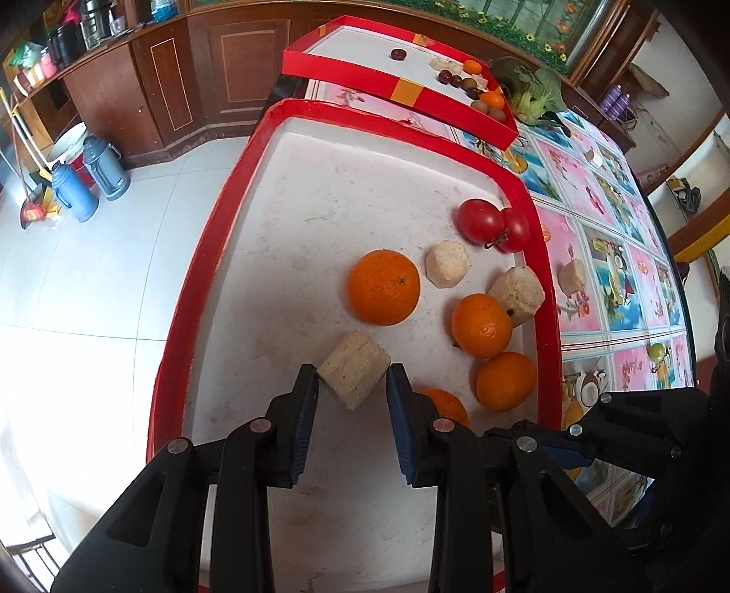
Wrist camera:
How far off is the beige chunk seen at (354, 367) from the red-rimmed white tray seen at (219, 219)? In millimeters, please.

They're about 92 mm apart.

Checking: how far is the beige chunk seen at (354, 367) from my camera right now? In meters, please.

Around 0.110 m.

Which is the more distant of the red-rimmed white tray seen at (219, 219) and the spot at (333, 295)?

Looks like the spot at (333, 295).

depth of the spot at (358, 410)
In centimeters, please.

Around 12.8 cm.

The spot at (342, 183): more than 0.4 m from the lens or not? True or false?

false

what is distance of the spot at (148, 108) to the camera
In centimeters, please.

76.1 cm from the camera.

